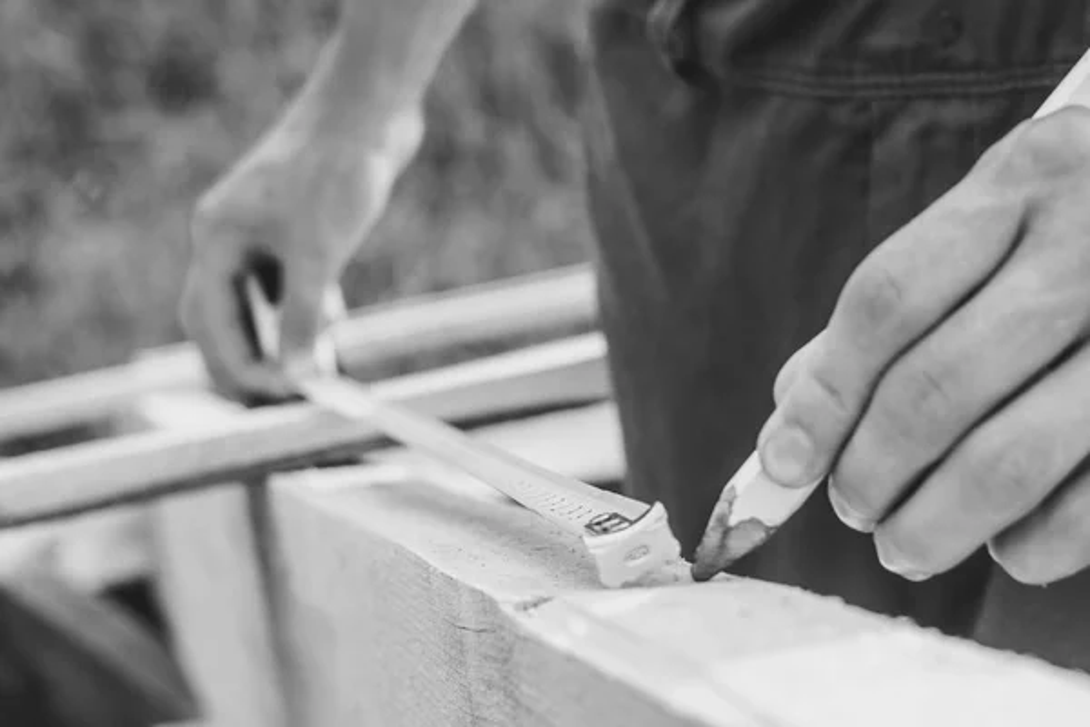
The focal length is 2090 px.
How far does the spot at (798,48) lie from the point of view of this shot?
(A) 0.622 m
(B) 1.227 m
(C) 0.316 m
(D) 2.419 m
B
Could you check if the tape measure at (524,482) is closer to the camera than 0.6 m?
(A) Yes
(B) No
B
